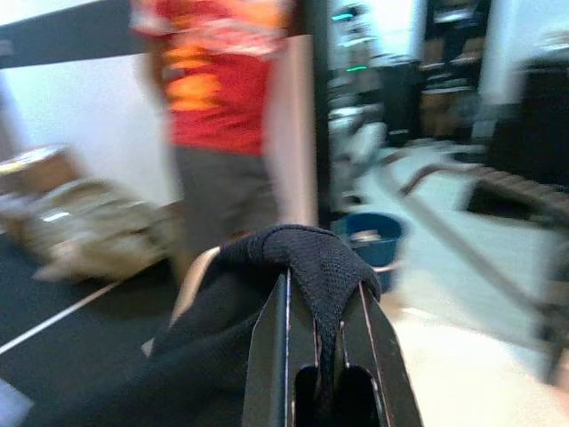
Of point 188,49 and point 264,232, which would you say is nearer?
point 264,232

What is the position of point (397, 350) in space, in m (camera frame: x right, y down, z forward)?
(0.023, 0.028, 0.075)

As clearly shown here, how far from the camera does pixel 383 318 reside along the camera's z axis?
0.261ft

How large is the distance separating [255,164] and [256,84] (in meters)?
0.202

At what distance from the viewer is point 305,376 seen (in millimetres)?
67

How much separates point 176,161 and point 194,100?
165mm

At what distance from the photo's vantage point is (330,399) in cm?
7.5

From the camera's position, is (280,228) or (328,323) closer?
(328,323)

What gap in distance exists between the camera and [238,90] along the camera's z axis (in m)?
0.913

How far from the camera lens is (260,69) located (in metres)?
0.921

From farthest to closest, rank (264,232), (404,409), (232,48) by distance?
(232,48), (264,232), (404,409)

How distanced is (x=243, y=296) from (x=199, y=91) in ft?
2.893

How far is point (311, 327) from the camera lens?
72 millimetres

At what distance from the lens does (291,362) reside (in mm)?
65

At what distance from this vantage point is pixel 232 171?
0.935m

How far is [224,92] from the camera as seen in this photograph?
91.0 cm

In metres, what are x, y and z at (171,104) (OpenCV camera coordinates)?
(-0.313, -0.288, 0.963)

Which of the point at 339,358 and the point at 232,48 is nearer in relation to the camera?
the point at 339,358

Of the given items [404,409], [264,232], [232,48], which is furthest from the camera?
[232,48]

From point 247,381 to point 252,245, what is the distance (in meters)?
0.053

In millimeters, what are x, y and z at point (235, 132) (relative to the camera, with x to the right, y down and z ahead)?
(-137, -207, 933)
